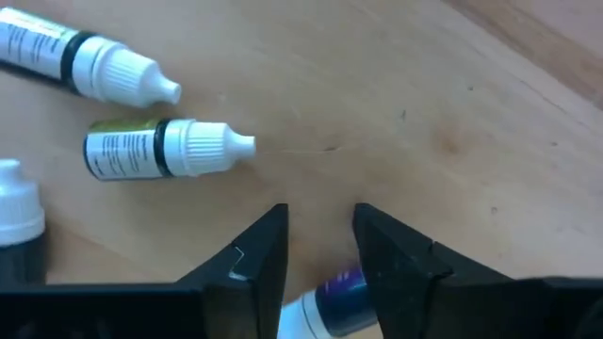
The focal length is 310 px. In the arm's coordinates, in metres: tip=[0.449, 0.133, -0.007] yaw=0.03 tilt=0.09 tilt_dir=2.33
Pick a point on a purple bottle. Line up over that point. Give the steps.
Purple bottle: pixel (330, 314)
Where the gripper would land: (329, 221)
Gap right in the image: about 0.000 m
Gap up in the image: about -0.025 m
Image right, in the arm's axes = (cos(yaw), sin(yaw)) = (cos(0.03), sin(0.03)) = (1.000, 0.030)
Image up, in the arm's axes = (-sin(yaw), cos(yaw)) = (-0.030, 1.000)
Move = gap right * image right + gap up * image up = 0.000 * (1.000, 0.030) + (-0.025) * (-0.030, 1.000) = (0.001, -0.025) m
New position = tip + move = (0.449, 0.133) + (0.001, -0.025) = (0.450, 0.108) m
Length of the move = sqrt(0.001^2 + (-0.025)^2) = 0.025 m
Lined up before moving (within 0.02 m)? 0.025 >= 0.02, so no
